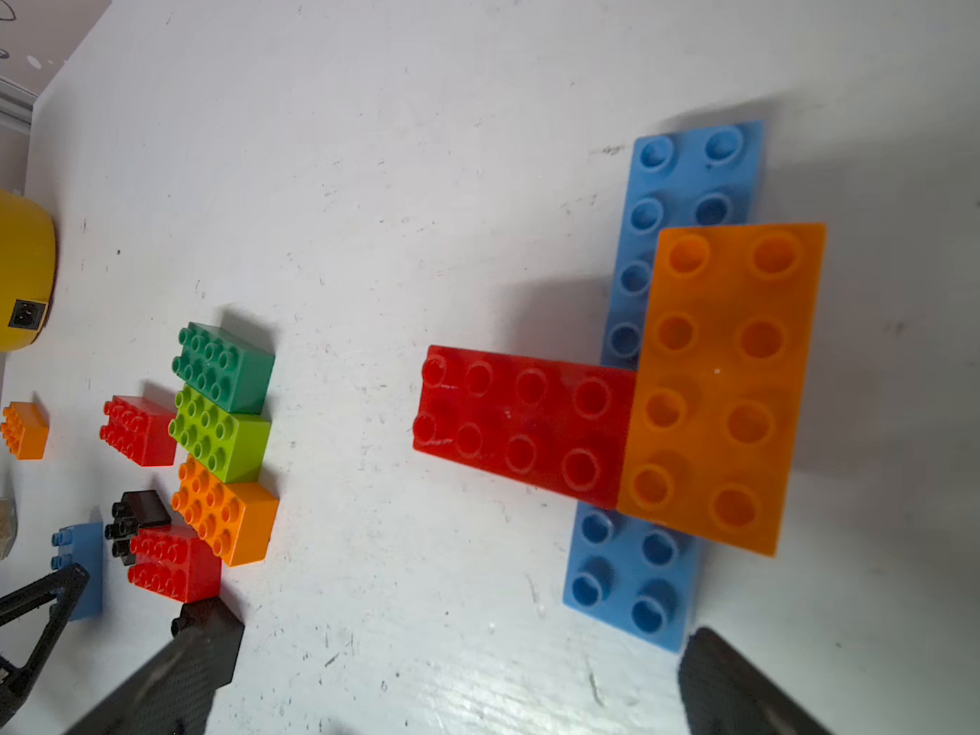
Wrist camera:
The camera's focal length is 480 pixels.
Looking at this frame, should the TCP go left to align with the orange plate located at (721, 383)? Reply YES or NO.
Answer: NO
Looking at this frame, should the TCP go left to align with the red plate located at (514, 427)? Reply YES or NO.
Answer: NO
Along the direction of approach, how far does the orange plate located at (721, 383) lie ahead of the tips? I need it in millimeters.
Answer: Looking down the gripper's axis, the fingertips are behind the orange plate located at (721, 383) by 28 millimetres.
